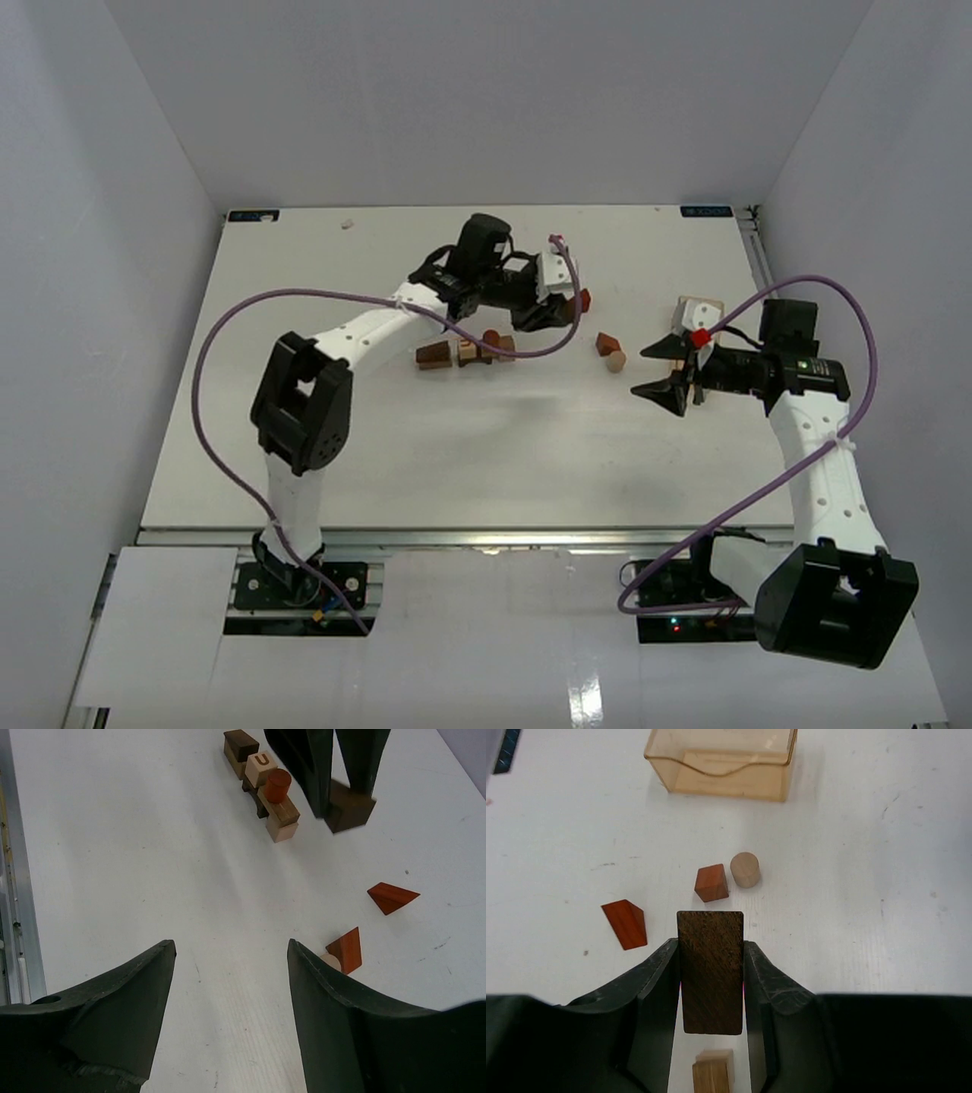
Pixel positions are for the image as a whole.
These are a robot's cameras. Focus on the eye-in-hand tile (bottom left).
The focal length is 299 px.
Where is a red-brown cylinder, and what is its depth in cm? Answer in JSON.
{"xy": [278, 786], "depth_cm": 35.3}
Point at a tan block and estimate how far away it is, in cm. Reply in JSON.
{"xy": [285, 833], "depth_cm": 39.8}
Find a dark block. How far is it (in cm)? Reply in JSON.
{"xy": [242, 743], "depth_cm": 39.9}
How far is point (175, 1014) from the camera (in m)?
0.32
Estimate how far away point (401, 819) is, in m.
0.46
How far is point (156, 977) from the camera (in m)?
0.12
